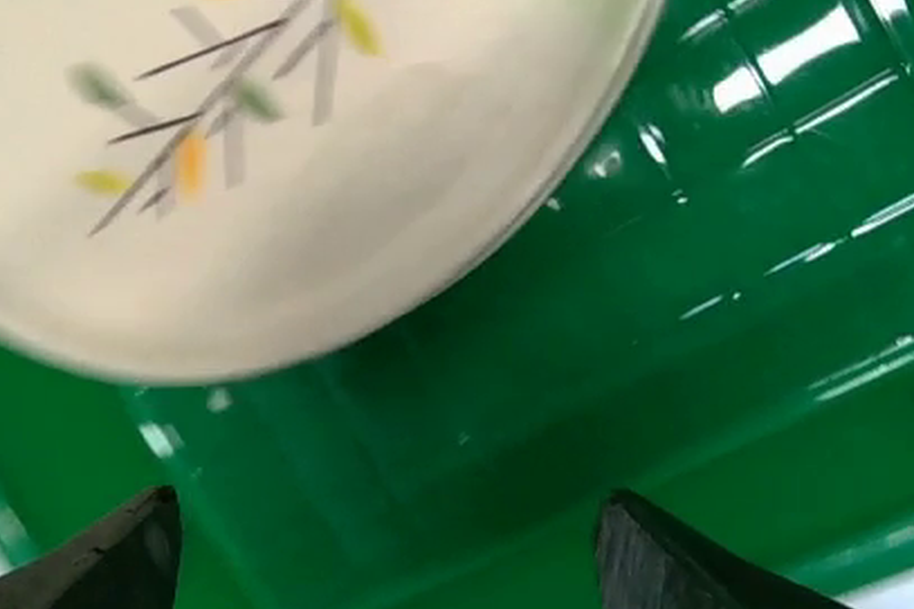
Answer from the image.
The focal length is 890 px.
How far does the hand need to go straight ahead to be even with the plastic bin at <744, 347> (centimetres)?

6.0 centimetres.

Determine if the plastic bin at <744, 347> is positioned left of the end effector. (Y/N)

N.

